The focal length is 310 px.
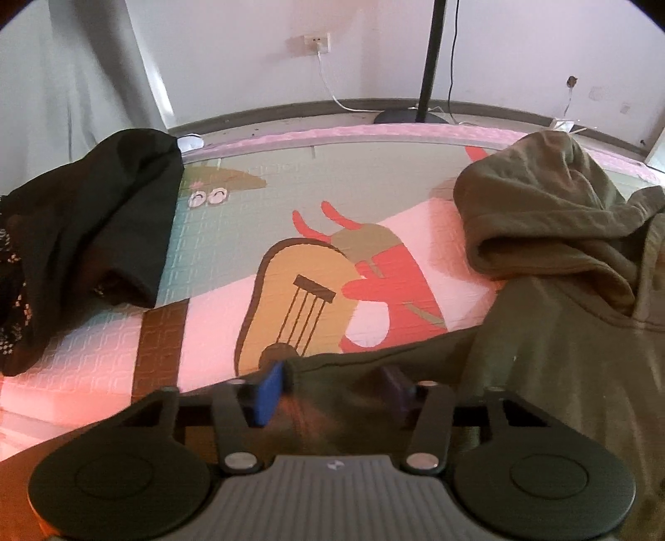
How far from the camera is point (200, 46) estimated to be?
0.739m

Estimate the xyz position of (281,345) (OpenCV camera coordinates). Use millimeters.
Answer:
(-30, 29, 170)

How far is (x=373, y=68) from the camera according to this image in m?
0.936

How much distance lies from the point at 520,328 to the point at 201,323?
7.34 inches

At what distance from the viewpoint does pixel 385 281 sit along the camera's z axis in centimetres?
19.6

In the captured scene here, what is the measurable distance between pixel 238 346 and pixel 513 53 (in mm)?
1485

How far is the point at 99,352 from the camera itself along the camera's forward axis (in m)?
0.160

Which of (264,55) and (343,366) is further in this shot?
(264,55)

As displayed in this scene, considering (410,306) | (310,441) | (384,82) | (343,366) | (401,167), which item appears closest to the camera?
(310,441)

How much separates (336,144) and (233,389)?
0.266 metres

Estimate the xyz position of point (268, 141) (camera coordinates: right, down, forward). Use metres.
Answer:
(-0.069, -0.157, 0.293)

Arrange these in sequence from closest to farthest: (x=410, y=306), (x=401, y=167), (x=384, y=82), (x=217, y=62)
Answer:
(x=410, y=306) < (x=401, y=167) < (x=217, y=62) < (x=384, y=82)

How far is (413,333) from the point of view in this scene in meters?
0.176

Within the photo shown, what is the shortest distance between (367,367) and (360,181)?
17.0 cm

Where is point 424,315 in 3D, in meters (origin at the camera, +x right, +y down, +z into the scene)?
(0.054, 0.013, 0.182)

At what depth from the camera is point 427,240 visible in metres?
0.217

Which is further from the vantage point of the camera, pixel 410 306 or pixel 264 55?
pixel 264 55

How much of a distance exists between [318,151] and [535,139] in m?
0.253

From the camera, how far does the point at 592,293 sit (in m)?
0.166

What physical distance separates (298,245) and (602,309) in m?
0.223

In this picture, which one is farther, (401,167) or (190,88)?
(190,88)

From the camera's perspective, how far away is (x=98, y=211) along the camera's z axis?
164 millimetres

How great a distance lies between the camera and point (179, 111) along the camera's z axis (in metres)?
0.939
